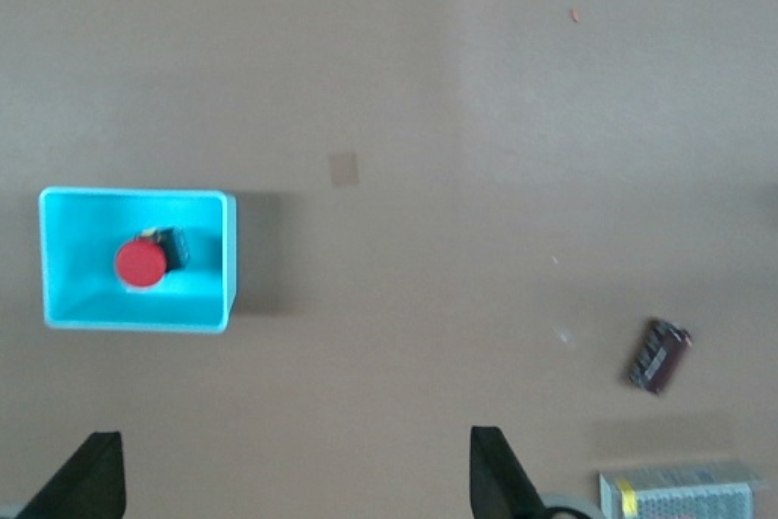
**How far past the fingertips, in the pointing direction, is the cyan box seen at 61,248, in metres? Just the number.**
0.307

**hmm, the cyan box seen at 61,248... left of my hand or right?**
left

